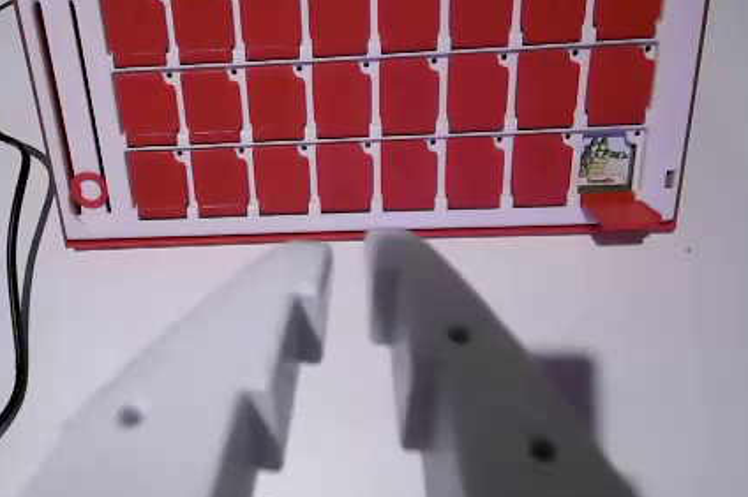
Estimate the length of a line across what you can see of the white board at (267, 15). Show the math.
Actual size ≈ 30.3 cm
Edge pixels: (18, 15), (706, 15)
Size in pixels = 706 - 18 = 688 px
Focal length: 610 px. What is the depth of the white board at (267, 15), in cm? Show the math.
Distance from the camera = focal length * actual size / size in pixels = 610 * 30.3 / 688 = 26.9 cm
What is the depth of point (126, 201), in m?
0.309
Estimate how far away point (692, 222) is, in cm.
30.5
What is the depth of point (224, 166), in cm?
30.0
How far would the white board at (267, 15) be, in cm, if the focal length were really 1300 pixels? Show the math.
Distance from the camera = focal length * actual size / size in pixels = 1300 * 30.3 / 688 = 57.3 cm
